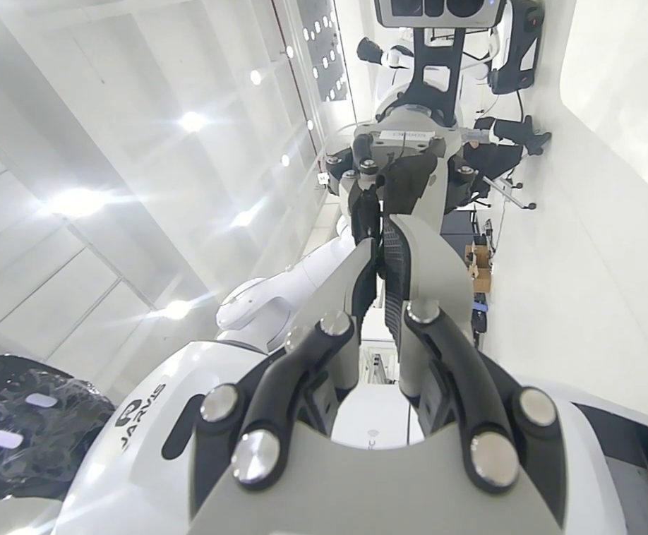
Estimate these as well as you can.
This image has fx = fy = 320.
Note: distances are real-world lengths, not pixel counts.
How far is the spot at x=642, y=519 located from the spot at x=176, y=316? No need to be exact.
551 centimeters
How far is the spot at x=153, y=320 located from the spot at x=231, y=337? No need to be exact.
495 centimeters
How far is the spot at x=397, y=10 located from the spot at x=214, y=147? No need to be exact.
589 centimeters
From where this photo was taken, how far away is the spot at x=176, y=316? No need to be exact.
529 centimeters
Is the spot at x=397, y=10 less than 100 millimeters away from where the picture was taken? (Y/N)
N
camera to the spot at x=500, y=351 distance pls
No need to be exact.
389 centimeters
